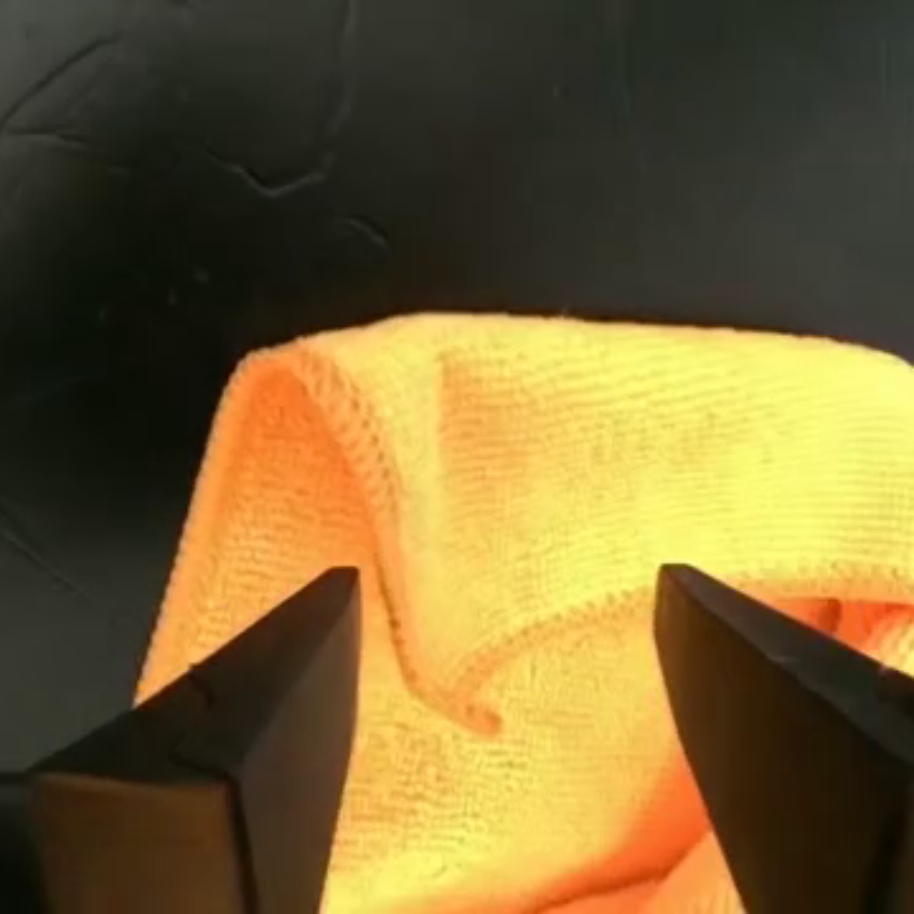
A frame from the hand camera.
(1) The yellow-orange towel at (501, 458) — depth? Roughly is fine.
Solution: 11 cm
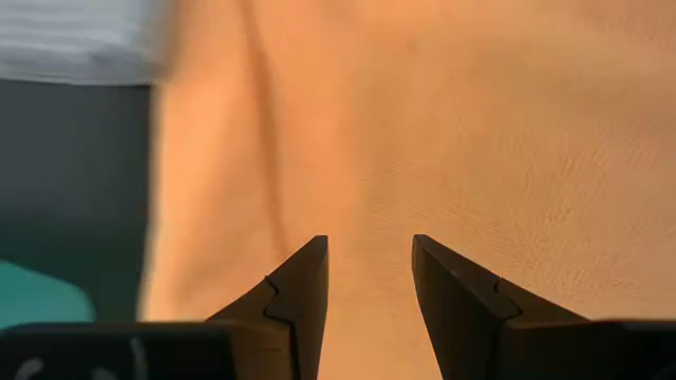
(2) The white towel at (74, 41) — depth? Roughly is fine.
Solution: 16 cm
